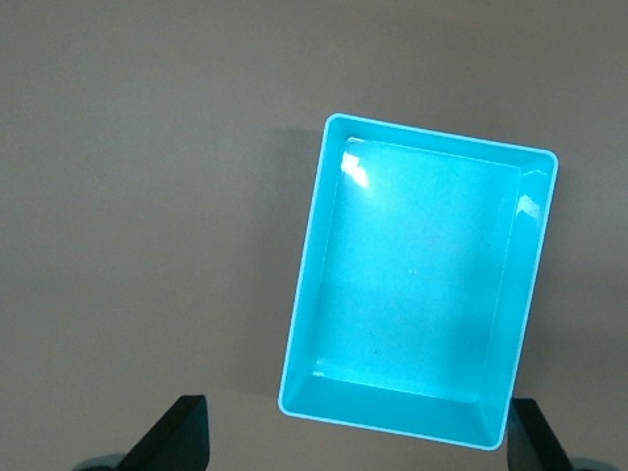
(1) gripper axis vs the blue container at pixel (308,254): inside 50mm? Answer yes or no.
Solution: no
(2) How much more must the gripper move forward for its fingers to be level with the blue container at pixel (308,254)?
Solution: 39cm
